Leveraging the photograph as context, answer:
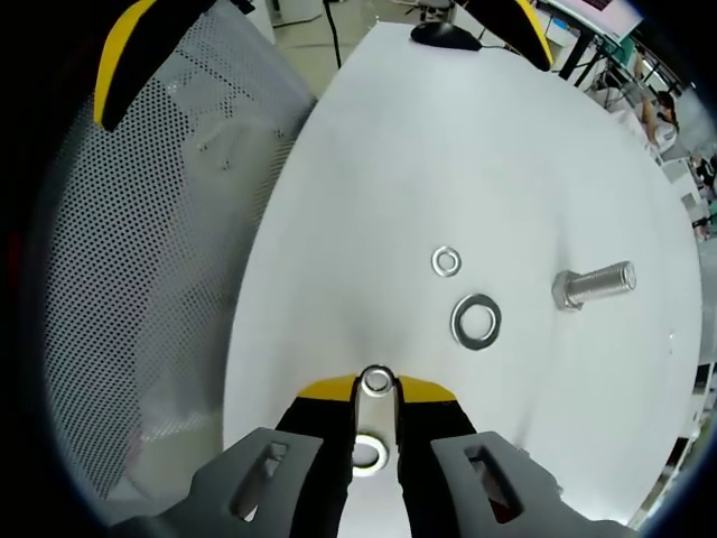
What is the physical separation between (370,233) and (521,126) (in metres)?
0.205

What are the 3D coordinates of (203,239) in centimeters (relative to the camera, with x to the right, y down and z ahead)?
(-10.9, -2.3, 13.1)

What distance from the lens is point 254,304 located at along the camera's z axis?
0.142 meters

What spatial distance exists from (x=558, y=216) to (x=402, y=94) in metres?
0.181

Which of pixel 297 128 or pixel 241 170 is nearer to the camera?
pixel 241 170

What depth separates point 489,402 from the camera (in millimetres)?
124

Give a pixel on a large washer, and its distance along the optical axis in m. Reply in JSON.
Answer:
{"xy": [477, 321], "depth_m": 0.136}

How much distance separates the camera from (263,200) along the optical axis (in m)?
0.162

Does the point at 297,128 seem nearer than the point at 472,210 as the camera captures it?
No

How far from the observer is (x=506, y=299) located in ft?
0.453

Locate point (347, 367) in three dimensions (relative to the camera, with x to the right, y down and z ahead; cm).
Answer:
(-1.1, 5.5, 13.3)

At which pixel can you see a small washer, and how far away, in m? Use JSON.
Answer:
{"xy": [446, 261], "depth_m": 0.144}

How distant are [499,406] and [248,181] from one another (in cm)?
23.8

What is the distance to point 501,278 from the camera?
0.141 meters

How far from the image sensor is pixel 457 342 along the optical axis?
0.438 feet

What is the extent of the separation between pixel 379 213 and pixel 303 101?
0.459 ft

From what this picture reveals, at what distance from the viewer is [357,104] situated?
0.177 meters

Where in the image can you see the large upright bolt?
(593, 285)

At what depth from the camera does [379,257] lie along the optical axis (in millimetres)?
146
